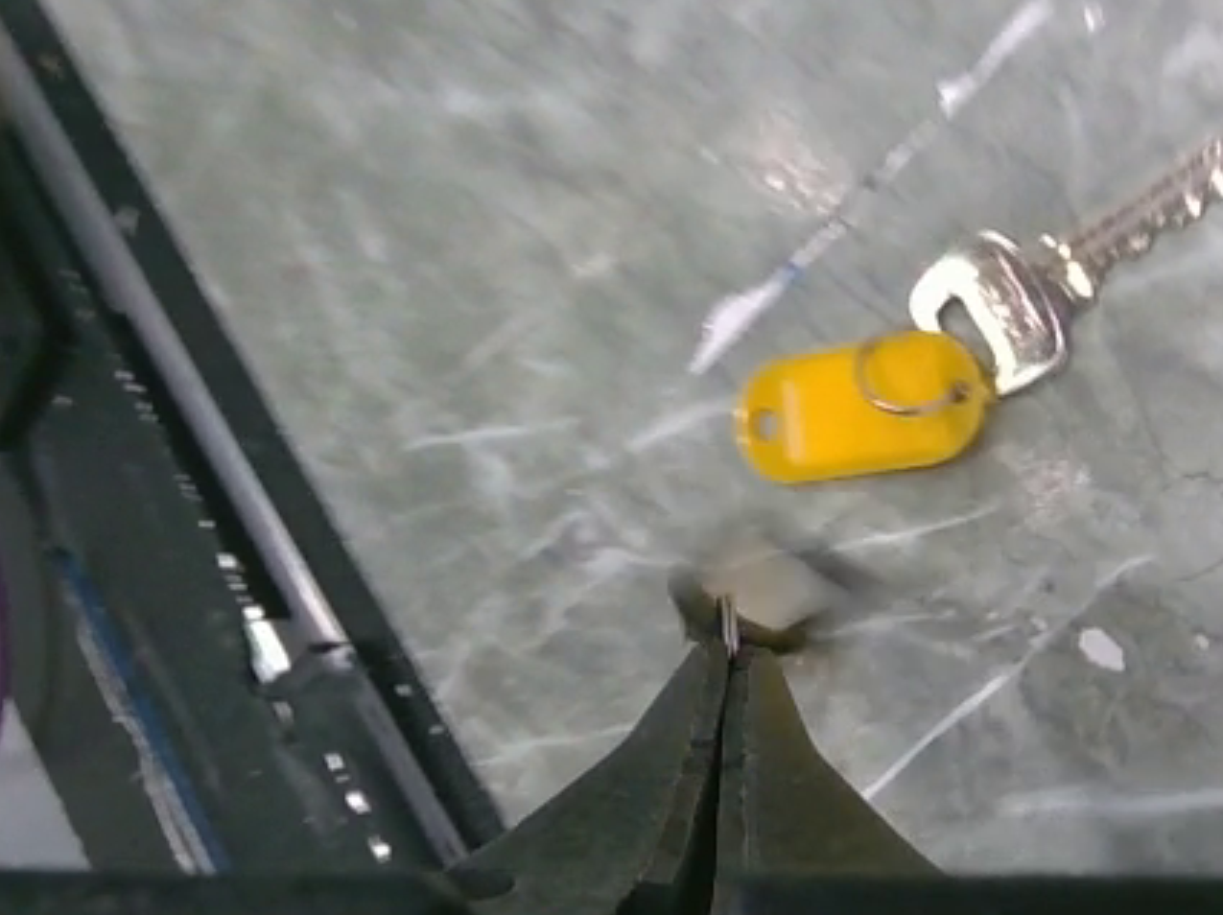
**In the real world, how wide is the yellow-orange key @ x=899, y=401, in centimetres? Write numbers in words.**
Two centimetres.

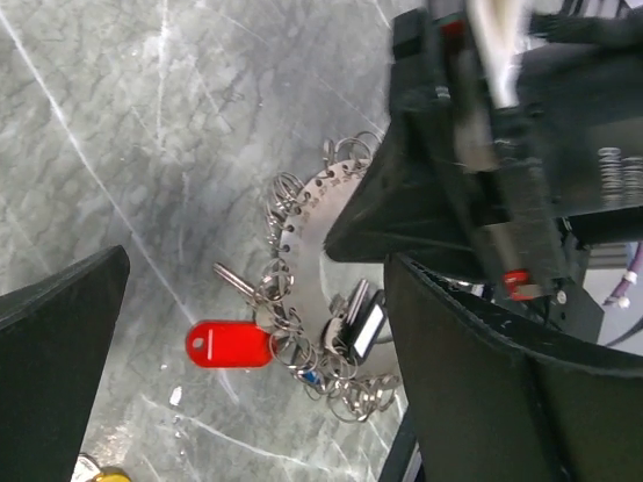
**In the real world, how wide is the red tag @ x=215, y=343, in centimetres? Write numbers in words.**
Two centimetres.

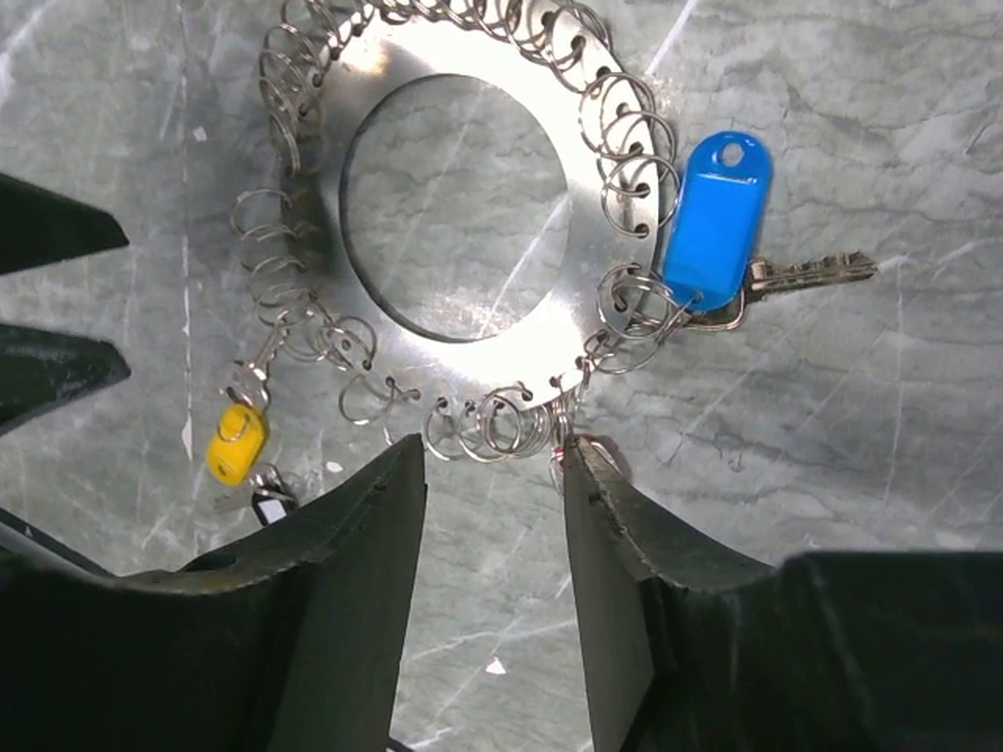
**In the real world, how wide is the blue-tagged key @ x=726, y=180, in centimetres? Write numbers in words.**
Two centimetres.

